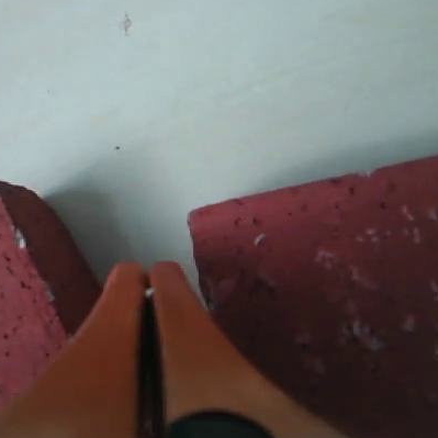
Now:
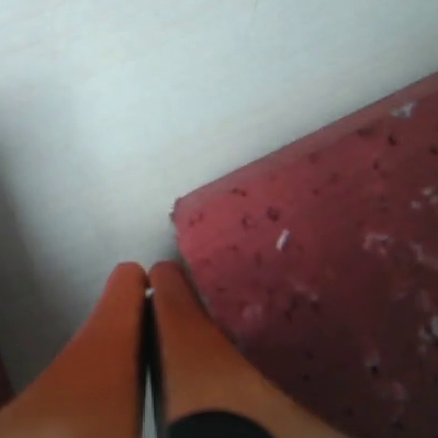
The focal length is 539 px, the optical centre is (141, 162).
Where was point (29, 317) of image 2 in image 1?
hidden
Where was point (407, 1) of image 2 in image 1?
out of view
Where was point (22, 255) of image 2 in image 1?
hidden
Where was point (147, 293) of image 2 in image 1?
on the gripper
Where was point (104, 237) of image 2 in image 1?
hidden
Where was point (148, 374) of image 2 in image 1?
on the gripper
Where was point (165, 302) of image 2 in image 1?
on the gripper
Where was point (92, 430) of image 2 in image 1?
on the gripper
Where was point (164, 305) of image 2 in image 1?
on the gripper
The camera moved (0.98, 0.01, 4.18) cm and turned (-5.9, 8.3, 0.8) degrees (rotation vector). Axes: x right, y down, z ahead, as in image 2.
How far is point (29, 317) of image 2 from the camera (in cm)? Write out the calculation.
Match in image 1: hidden, so can't triangulate
Depth ≈ 14.1 cm
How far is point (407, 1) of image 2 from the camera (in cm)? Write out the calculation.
Match in image 1: out of view, so can't triangulate
Depth ≈ 14.0 cm
